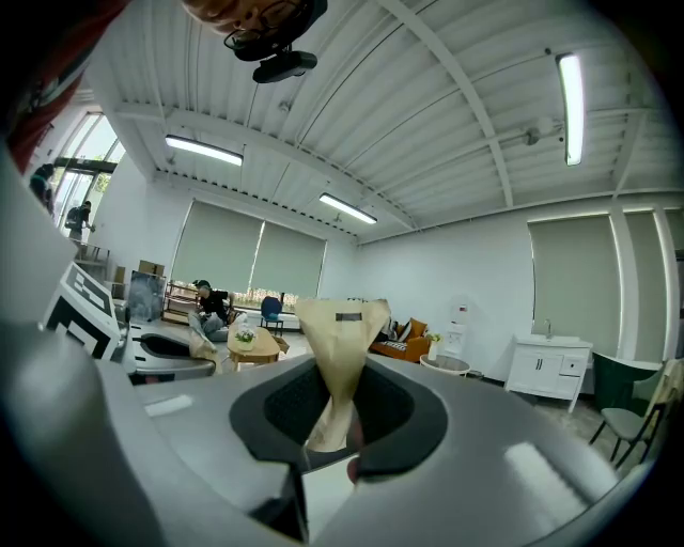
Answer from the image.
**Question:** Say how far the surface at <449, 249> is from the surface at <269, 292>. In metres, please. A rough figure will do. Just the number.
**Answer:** 4.0

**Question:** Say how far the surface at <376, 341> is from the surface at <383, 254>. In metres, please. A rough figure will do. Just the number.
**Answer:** 2.2

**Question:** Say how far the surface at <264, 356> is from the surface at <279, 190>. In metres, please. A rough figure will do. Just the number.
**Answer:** 2.9

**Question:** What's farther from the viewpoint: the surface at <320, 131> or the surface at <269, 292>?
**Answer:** surface at <269, 292>

